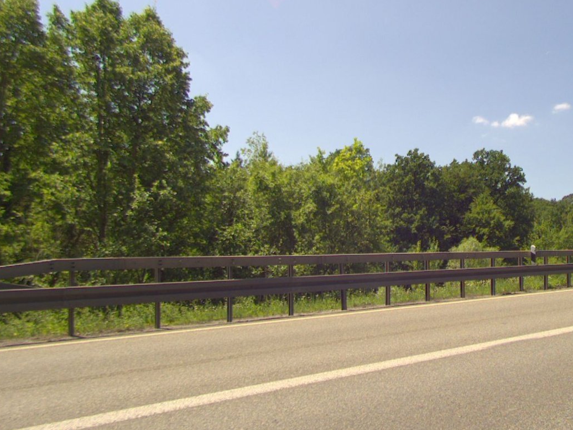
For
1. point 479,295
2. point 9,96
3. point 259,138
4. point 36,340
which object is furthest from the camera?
point 259,138

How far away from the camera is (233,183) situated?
2310 cm

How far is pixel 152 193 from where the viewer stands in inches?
627

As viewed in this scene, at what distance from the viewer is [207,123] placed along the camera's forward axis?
731 inches

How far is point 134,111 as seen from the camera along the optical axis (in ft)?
51.9

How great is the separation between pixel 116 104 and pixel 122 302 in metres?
9.81

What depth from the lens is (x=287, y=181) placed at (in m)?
20.8

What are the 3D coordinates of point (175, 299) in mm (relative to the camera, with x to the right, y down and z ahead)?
(-1828, 1370, 9614)

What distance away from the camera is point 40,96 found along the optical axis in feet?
60.0

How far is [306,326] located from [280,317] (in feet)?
3.90

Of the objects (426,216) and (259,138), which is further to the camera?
(426,216)

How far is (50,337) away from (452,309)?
7250 mm

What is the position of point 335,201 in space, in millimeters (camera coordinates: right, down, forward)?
(1784, -486, 19718)

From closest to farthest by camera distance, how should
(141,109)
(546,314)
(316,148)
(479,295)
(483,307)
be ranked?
1. (546,314)
2. (483,307)
3. (479,295)
4. (141,109)
5. (316,148)

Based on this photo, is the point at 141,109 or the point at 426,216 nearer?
the point at 141,109

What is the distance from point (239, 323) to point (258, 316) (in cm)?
158

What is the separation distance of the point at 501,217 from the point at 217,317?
6848 cm

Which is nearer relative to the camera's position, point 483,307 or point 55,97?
point 483,307

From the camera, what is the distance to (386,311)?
10.9 metres

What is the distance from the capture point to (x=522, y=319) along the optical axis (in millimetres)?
9421

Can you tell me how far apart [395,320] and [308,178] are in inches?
447

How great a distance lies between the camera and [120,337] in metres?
8.47

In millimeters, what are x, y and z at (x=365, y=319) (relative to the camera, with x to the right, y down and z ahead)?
(1452, 1829, 9884)
